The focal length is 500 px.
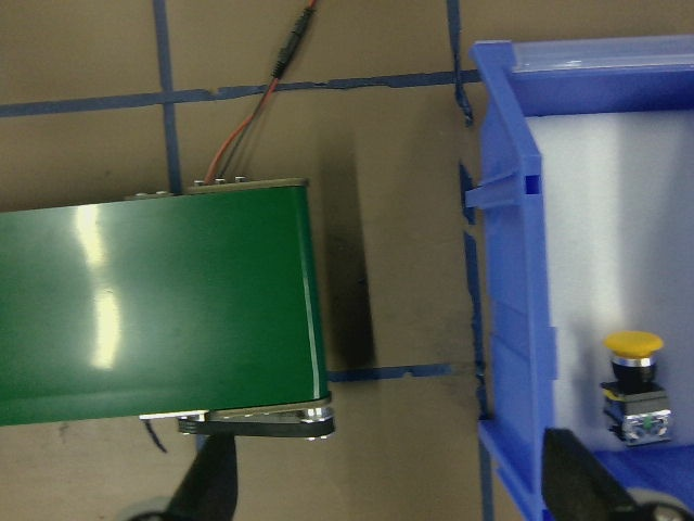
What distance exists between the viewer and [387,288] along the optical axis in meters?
0.418

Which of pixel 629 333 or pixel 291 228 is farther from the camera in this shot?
pixel 629 333

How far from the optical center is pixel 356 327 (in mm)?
420

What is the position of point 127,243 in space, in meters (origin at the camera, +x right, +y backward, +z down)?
(-0.153, -0.349, -0.012)

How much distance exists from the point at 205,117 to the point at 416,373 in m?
0.274

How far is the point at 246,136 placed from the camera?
1.351ft

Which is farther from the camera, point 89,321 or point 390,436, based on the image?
point 390,436

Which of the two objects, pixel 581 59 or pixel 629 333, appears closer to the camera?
pixel 581 59

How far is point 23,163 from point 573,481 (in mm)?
456

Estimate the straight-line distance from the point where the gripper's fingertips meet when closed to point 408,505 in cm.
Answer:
31.2

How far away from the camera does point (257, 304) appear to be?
35.2cm

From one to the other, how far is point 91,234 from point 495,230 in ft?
0.942

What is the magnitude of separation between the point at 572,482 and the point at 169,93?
398 mm

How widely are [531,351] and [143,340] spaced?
0.841ft

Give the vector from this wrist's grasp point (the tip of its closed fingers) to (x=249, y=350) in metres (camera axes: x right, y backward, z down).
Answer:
(-0.081, -0.192, 0.005)

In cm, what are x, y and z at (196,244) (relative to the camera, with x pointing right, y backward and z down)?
(-10.5, -34.8, -1.1)

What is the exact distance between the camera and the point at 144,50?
16.07 inches

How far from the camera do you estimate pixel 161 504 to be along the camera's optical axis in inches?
17.07

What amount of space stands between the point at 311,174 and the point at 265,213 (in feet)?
0.269

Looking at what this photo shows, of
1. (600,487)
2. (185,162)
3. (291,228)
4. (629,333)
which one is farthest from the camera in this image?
(185,162)

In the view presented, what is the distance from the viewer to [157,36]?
407 mm

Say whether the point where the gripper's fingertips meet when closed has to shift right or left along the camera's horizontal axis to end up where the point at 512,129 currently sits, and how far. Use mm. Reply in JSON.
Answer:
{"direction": "right", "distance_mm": 83}

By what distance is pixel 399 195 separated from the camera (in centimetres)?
41.4

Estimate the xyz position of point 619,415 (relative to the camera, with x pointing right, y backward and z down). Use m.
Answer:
(0.199, -0.370, 0.114)

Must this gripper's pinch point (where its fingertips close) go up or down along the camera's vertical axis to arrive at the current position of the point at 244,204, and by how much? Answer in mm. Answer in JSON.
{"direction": "up", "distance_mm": 96}

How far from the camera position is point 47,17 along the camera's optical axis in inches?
16.02

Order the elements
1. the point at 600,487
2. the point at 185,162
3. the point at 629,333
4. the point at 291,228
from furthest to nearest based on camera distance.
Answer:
the point at 185,162 → the point at 629,333 → the point at 291,228 → the point at 600,487
